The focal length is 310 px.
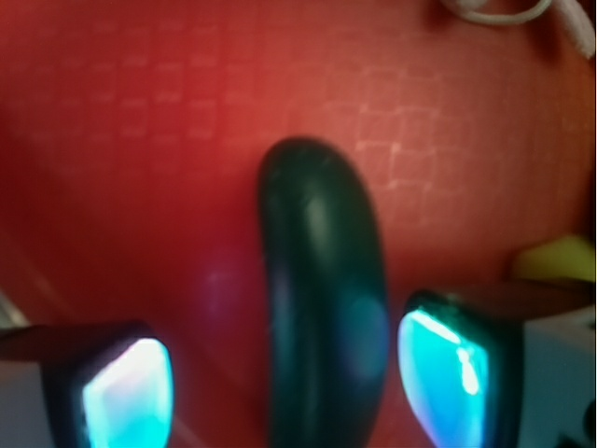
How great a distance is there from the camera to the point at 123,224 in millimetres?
79

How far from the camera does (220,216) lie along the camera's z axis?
0.080m

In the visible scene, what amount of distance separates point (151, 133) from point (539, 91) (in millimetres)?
107

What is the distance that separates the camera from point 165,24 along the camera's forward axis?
73 millimetres

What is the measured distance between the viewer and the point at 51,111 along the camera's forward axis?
0.074 meters

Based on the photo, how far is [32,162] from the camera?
0.247 ft

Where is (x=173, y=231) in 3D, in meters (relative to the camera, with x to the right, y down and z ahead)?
(-0.029, 0.001, 0.080)

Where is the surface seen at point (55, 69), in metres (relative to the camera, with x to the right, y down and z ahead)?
(-0.058, -0.041, 0.073)

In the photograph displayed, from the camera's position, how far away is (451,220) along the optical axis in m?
0.084

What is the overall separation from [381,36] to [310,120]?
1.13 inches

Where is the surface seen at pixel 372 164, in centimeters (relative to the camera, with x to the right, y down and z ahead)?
(2.4, -1.7, 8.1)

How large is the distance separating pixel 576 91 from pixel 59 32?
14.4 cm

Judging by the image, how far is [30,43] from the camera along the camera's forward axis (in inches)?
2.80

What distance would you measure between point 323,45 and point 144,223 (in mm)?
65

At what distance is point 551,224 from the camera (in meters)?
0.085

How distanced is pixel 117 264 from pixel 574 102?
137 millimetres

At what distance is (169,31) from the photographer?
73mm

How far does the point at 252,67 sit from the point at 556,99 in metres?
0.087
